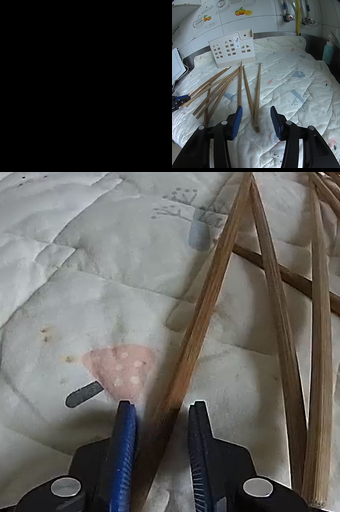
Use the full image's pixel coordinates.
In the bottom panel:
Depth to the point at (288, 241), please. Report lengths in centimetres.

Close to 19.9 centimetres.

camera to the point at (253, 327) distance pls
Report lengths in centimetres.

It's roughly 15.9 centimetres from the lens.

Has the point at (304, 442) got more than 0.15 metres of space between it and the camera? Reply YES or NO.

NO

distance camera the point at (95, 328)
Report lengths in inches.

It's roughly 6.0 inches from the lens.

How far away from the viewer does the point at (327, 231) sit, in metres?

0.210 metres.

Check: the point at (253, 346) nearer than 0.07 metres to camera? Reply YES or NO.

NO

